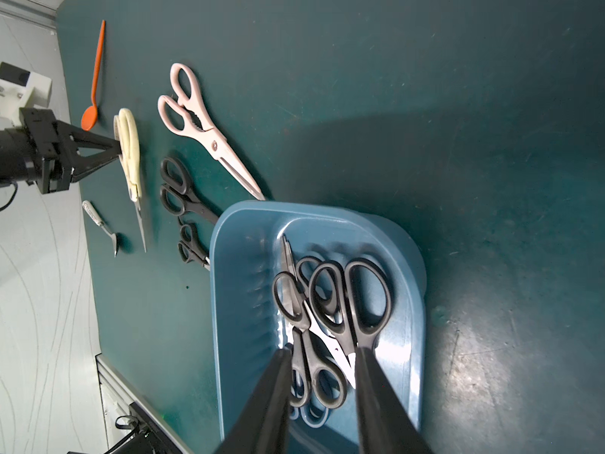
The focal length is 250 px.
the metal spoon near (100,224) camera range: 52.3 centimetres
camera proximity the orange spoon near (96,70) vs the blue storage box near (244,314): the blue storage box
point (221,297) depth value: 22.3 centimetres
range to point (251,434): 6.3 centimetres
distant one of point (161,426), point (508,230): point (161,426)
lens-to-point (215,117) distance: 29.0 centimetres
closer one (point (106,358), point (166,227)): point (166,227)
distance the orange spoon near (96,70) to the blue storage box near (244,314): 49.2 centimetres
